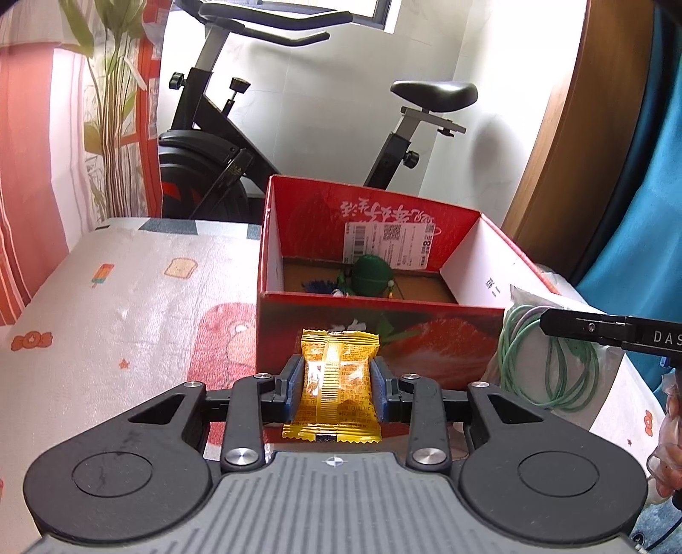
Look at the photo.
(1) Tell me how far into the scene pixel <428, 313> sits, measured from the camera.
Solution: 8.4 in
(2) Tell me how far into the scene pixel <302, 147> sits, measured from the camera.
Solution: 40.9 in
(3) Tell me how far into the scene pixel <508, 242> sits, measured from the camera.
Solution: 14.3 in
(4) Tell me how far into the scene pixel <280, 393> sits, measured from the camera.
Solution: 3.9 in
